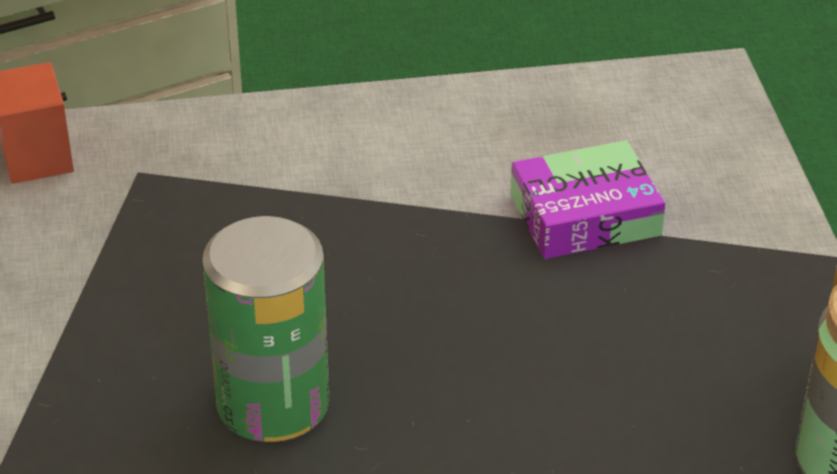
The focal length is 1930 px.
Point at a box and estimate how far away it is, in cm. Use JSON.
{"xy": [586, 198], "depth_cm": 123.5}
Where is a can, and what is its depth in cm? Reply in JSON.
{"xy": [267, 328], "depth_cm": 104.9}
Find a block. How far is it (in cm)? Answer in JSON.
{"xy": [34, 123], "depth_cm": 126.6}
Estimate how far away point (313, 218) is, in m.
1.265
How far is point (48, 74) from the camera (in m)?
1.286
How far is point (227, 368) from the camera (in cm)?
108.1
